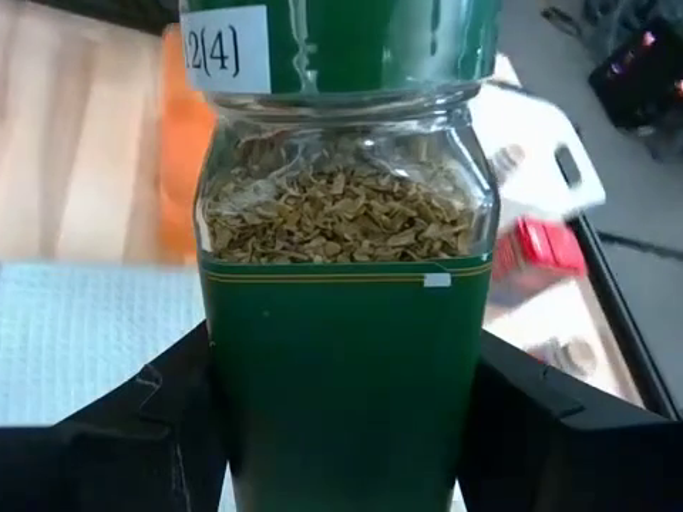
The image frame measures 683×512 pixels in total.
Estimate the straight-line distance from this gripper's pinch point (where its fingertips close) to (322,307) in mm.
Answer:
45

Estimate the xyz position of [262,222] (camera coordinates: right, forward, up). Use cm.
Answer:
(-1.1, 6.2, 0.5)

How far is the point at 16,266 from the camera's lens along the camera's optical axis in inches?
10.58

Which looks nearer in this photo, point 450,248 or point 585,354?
point 450,248

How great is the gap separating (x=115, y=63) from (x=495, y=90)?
38.8 centimetres

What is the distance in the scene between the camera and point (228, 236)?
6.4cm

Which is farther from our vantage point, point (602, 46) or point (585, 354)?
point (602, 46)

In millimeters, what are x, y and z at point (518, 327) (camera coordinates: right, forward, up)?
(168, 461, -68)

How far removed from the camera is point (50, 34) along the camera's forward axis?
38.4 centimetres

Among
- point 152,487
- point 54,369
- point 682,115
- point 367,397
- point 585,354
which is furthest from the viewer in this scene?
point 682,115

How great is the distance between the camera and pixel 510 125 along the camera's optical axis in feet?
1.829

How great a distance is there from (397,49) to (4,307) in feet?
0.970

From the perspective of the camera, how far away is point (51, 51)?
376 mm

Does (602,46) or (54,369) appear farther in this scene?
(602,46)

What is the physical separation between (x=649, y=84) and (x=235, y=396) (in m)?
3.517

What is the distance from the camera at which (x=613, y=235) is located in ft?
7.796

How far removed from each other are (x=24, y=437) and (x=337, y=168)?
1.75 inches

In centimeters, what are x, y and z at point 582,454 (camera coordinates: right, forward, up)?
(2.9, 6.0, -2.4)

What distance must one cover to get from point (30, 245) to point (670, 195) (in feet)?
11.014

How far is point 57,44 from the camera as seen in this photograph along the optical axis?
38.2 centimetres

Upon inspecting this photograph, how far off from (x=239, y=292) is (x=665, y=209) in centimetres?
324.9

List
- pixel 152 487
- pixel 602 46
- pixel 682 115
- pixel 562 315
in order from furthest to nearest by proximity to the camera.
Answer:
pixel 602 46 → pixel 682 115 → pixel 562 315 → pixel 152 487

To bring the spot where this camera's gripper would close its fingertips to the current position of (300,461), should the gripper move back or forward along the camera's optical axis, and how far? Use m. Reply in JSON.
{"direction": "back", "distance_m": 0.034}

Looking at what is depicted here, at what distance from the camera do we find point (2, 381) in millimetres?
244

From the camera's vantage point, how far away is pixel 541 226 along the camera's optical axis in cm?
41.7

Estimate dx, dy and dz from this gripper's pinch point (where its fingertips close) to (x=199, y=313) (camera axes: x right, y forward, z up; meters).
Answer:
(-0.099, 0.207, -0.023)

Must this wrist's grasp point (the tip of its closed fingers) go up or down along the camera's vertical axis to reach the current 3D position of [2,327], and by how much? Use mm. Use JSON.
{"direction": "down", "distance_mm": 25}
